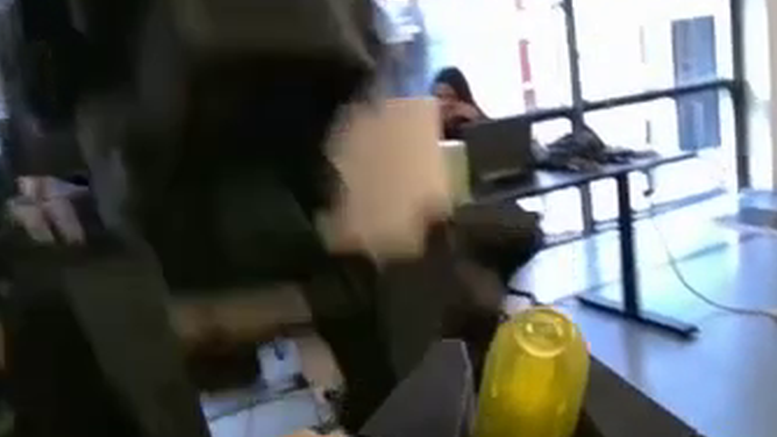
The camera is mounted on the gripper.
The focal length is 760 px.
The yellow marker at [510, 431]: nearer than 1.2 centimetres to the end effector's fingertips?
Nope
